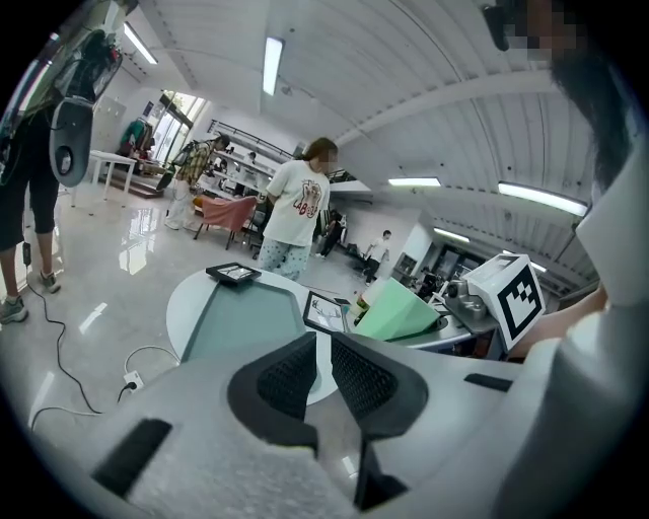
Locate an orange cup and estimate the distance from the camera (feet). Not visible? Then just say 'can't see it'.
can't see it
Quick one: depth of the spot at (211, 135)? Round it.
8 feet
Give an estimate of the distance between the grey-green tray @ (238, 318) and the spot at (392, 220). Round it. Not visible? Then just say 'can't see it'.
18 feet
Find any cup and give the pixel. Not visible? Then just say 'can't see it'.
(358, 308)
